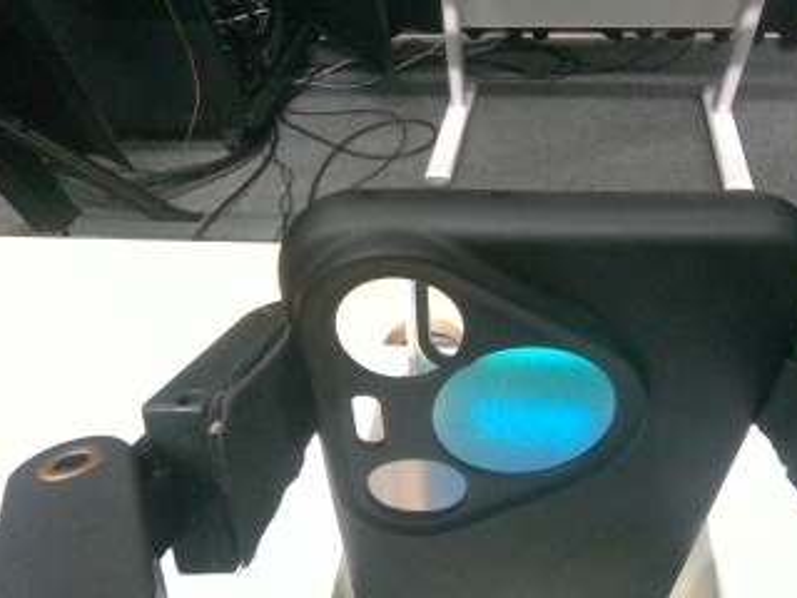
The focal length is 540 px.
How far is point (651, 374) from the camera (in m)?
0.08
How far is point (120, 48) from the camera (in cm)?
122.9
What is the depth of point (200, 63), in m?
1.29
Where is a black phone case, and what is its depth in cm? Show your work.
Pixel: (551, 412)
Edge pixels: (315, 394), (768, 394)
Size in the image = 768 − 315 = 453 px
Actual size ≈ 7.1 cm
Depth = focal length × actual size ÷ size in the image = 540 × 7.1 ÷ 453 = 8.5 cm
